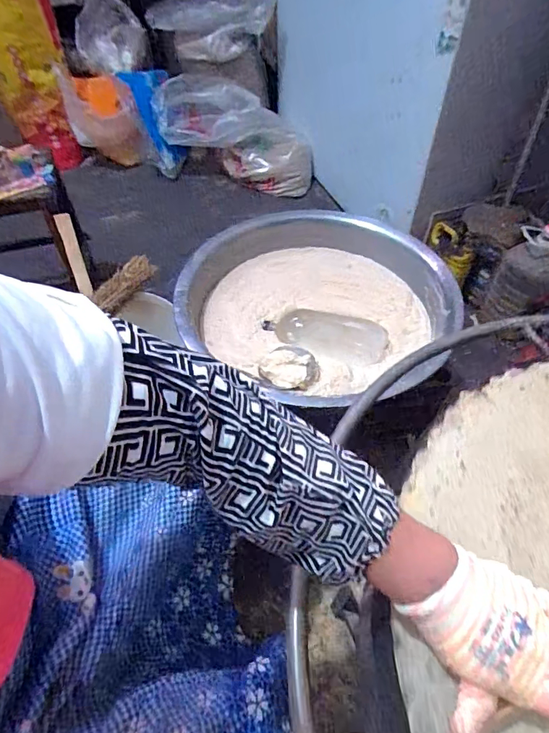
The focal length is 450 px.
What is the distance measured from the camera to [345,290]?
3.161ft

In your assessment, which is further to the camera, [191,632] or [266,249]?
[266,249]

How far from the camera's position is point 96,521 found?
476mm

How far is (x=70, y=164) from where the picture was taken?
2043 mm

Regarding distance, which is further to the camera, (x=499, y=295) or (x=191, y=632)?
(x=499, y=295)

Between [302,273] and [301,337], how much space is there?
6.97 inches

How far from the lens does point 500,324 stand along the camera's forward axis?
0.621 metres

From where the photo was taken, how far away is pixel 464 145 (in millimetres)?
1192

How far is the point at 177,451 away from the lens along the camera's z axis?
0.278 m

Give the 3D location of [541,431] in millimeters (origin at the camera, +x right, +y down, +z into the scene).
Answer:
(293, 71, 490)

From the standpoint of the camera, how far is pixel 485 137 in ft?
3.805

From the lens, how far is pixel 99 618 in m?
0.421

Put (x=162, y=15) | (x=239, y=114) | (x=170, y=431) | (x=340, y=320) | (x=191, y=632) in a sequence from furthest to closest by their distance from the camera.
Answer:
(x=162, y=15), (x=239, y=114), (x=340, y=320), (x=191, y=632), (x=170, y=431)

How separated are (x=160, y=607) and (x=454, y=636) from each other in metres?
0.335

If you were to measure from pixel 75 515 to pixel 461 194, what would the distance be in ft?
4.177

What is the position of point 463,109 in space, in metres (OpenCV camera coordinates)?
(0.478, -0.647, 1.127)

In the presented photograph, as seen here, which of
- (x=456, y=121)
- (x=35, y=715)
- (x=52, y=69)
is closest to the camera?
(x=35, y=715)

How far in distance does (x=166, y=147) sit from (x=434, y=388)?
1608 mm

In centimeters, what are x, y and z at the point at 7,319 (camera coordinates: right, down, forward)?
(-12.0, -2.1, 20.0)

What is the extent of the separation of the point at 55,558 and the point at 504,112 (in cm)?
134.4

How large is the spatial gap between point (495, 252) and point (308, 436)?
43.26 inches

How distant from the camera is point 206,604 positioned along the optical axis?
0.568 m
